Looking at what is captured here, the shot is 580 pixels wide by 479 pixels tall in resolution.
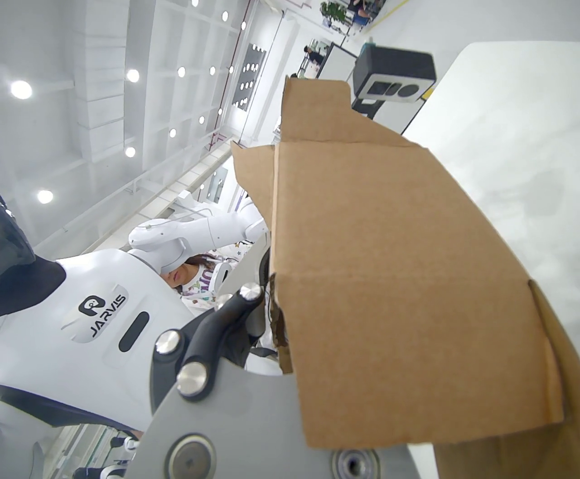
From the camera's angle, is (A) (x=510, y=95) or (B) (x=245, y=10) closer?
(A) (x=510, y=95)

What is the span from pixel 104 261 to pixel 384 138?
50.4 cm

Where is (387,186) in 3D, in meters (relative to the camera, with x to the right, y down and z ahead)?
(0.039, -0.015, 0.084)

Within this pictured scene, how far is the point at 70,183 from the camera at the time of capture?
3.719 meters

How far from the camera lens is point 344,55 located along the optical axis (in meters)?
1.344

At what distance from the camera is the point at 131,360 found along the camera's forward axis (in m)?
0.323

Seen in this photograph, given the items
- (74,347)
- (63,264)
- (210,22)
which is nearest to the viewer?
(74,347)

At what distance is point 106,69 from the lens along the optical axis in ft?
11.626

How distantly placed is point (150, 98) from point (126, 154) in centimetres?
128.3

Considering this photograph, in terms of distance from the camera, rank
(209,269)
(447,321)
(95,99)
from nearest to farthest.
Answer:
(447,321)
(209,269)
(95,99)

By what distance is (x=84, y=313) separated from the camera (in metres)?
0.302

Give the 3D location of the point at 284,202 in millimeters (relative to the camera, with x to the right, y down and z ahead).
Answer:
(-1, -8, 77)

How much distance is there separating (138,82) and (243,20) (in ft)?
11.903

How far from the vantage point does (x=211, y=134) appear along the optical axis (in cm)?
673.2

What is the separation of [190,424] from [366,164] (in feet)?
0.343

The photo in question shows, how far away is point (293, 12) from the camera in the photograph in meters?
5.226

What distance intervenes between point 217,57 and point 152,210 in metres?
4.309

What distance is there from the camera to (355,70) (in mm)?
204

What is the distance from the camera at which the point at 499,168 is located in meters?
0.276

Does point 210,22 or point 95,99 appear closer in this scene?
point 95,99

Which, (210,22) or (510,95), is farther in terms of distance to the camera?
(210,22)

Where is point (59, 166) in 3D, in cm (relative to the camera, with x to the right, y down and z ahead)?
(-397.9, -99.1, 350.5)

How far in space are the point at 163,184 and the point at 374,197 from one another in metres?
6.554
